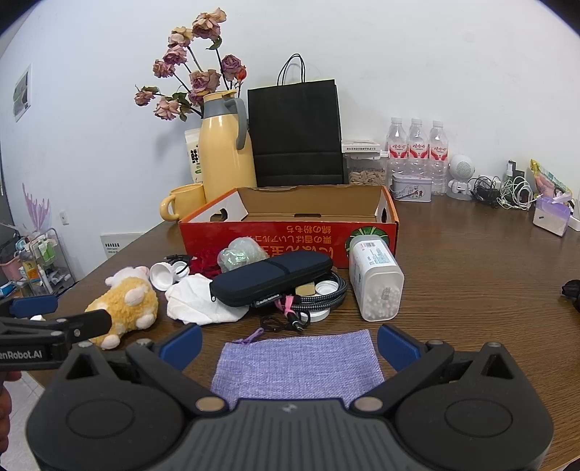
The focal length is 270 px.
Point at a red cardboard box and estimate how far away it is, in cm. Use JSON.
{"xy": [290, 235], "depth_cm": 36.7}
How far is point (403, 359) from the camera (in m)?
0.104
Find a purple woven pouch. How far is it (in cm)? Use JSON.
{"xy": [297, 362], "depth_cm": 23.1}
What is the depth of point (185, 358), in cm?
11.1
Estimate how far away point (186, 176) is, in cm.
92.8
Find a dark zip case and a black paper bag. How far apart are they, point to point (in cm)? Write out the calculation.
Dark zip case: pixel (272, 276), depth ≈ 28.3 cm
Black paper bag: pixel (296, 134), depth ≈ 67.5 cm
Offset across the image ≈ 36.0 cm
Depth offset = 67.5 − 28.3 = 39.2 cm
Straight-line distance = √(offset across the image² + depth offset²) = √(36.0² + 39.2²) = 53.2 cm
